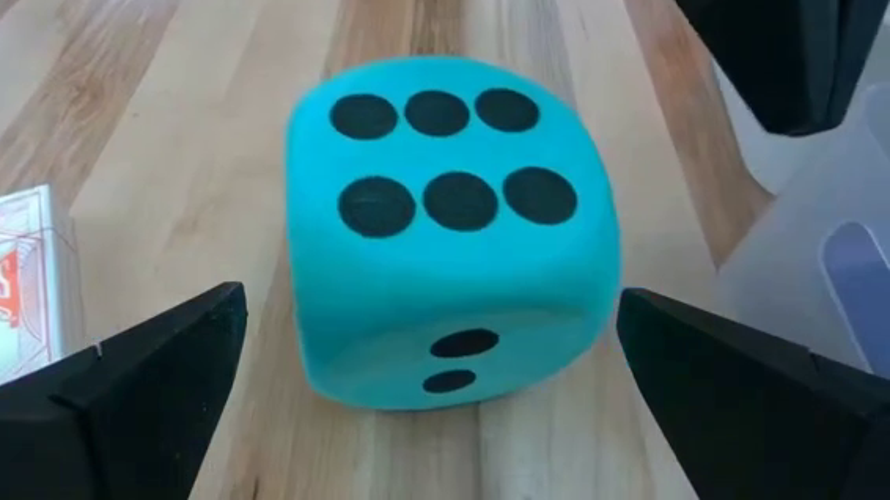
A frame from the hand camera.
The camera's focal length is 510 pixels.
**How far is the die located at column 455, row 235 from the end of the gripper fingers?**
roughly 1.6 cm

